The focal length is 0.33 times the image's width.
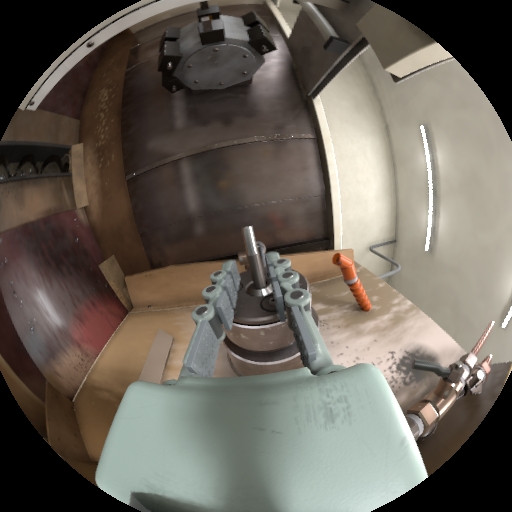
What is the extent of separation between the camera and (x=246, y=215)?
0.470 m

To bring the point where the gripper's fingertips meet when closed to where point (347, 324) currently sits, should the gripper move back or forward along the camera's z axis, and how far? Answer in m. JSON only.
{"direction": "forward", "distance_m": 0.084}

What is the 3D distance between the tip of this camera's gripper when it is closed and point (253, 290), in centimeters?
4.2

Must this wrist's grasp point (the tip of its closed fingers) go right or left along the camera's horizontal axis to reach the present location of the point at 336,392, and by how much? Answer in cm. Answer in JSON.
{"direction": "right", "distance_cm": 2.2}

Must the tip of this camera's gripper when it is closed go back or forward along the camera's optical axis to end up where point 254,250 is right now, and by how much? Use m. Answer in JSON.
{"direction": "forward", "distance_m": 0.024}

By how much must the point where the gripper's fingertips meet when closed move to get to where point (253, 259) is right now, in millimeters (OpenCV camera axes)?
(1, -14, 26)

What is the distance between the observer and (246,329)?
0.488 ft

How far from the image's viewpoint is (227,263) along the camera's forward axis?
0.155 meters

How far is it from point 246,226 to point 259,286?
6.8 centimetres

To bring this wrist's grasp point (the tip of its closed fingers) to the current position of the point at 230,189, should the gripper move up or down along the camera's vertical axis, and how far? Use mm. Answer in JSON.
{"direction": "up", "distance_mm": 200}

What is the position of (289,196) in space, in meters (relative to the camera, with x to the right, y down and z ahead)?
(0.096, -0.170, 0.457)

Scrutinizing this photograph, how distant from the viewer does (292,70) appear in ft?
0.971

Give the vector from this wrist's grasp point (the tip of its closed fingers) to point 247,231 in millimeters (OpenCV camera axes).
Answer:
(-5, -42, 16)

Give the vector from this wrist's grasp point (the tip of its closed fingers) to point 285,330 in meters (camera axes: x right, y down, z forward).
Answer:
(0.032, 0.054, 0.002)

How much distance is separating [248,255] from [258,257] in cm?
1.1

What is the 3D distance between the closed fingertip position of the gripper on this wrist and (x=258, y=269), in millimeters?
31

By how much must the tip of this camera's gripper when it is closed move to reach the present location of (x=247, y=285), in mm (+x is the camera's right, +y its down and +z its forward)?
(-7, 18, 56)

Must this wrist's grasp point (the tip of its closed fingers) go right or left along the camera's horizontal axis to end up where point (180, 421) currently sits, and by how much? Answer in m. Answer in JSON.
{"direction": "left", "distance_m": 0.016}

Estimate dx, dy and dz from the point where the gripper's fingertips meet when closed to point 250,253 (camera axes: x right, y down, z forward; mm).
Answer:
(-2, -20, 24)
